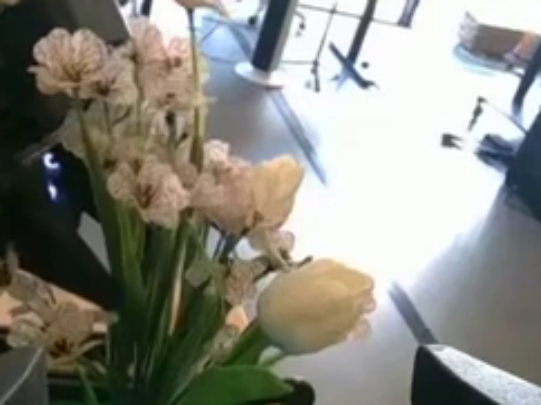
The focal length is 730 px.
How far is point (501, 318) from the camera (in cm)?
253.7
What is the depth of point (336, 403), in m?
1.971
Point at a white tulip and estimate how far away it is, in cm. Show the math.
Pixel: (318, 305)
Endpoints: (265, 328), (371, 282)
Span in the image = sqrt((371 - 265)^2 + (328 - 282)^2) = 116 px
Actual span: about 4.4 cm
Distance = focal length * actual span / span in the image = 730 * 4.4 / 116 = 27.7 cm
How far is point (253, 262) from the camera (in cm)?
31.4
